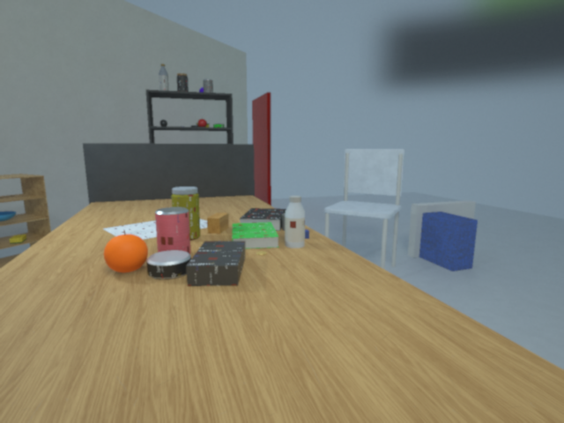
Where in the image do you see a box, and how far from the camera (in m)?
(217,263), 0.612 m

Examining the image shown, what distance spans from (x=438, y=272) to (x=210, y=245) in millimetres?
2069

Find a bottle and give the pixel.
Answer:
(294, 223)

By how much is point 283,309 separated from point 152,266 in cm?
27.7

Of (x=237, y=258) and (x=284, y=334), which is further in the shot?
(x=237, y=258)

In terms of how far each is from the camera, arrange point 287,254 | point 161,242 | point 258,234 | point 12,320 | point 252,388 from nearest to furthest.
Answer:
point 252,388, point 12,320, point 161,242, point 287,254, point 258,234

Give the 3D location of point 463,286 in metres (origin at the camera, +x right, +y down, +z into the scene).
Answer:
(1.145, 0.474, 2.100)

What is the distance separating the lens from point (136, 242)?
663 millimetres

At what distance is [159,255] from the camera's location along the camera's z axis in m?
0.678

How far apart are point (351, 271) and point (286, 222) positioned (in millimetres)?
228

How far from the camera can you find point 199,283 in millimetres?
610

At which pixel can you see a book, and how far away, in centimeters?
(256, 234), 86.4 centimeters

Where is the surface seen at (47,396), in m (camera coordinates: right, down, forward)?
(-0.240, 0.188, 0.341)

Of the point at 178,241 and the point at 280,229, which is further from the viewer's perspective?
the point at 280,229

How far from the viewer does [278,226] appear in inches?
40.29

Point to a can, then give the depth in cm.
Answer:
(173,229), 73.9 cm

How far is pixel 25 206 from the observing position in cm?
227.9

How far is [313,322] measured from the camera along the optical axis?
484 millimetres

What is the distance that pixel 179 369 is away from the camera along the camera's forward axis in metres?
0.382

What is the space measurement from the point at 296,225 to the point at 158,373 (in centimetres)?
51.4

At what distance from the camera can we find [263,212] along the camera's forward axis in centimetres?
112.3
